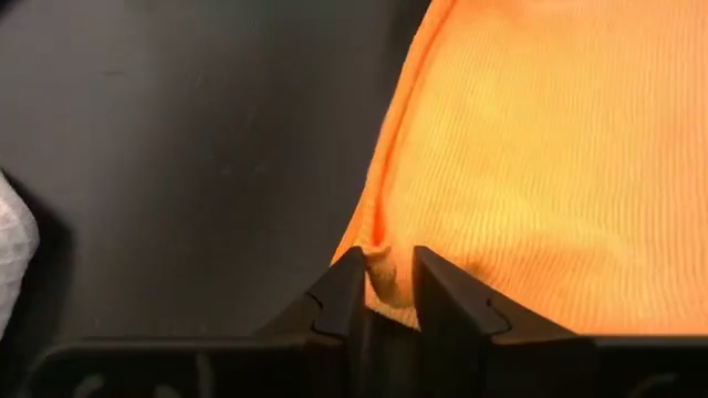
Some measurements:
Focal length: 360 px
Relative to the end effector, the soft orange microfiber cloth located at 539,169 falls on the right.
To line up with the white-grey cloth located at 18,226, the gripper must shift left.
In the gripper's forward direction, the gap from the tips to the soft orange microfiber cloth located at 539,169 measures 4.0 cm.
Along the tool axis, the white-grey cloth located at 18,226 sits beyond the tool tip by 4.6 cm.
